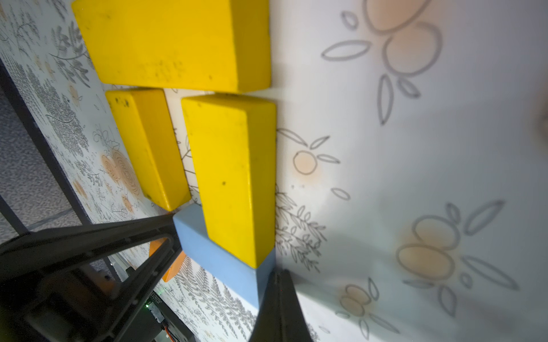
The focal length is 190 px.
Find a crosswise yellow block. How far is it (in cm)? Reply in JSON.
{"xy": [231, 122], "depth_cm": 5.4}
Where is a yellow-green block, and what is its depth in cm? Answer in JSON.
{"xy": [137, 106], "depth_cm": 8.4}
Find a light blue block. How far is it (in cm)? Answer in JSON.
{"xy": [246, 280], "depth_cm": 8.5}
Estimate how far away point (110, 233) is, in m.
0.099
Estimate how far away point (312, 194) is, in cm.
6.6
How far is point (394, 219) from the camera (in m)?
0.053
